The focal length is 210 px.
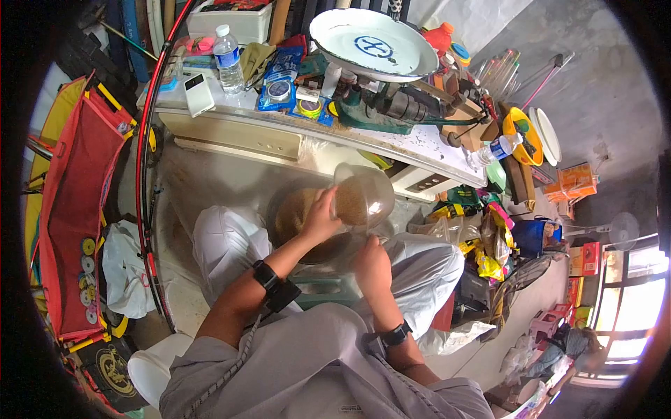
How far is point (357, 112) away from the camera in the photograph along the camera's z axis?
515 millimetres

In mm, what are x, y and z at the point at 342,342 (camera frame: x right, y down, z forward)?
(-8, 206, 272)

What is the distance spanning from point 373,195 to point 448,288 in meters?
0.32

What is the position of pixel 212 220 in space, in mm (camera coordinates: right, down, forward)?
(-280, 31, 380)

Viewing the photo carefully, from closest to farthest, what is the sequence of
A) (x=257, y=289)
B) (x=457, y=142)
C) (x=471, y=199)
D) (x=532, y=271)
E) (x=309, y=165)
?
(x=257, y=289) → (x=457, y=142) → (x=309, y=165) → (x=471, y=199) → (x=532, y=271)

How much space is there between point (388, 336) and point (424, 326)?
19.8 cm

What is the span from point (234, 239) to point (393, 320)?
353 mm

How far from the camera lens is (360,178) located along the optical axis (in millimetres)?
518

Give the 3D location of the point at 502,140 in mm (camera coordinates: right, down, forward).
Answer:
(493, -204, 526)

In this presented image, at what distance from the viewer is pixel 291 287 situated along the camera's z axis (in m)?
0.37

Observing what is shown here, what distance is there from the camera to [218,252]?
0.36 meters

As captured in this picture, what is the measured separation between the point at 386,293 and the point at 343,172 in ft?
0.97

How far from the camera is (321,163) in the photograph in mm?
853

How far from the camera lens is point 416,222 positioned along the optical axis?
1.02m

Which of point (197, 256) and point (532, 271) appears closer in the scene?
point (197, 256)

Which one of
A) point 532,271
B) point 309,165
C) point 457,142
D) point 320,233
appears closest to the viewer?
point 320,233

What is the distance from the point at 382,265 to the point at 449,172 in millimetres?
419

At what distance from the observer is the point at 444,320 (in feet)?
2.63

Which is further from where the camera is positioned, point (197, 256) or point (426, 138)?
point (426, 138)

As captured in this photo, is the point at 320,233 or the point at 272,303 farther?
the point at 320,233

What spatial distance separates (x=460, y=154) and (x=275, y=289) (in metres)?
0.68

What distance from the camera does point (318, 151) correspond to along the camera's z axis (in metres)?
0.88

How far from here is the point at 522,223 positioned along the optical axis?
41.31 inches
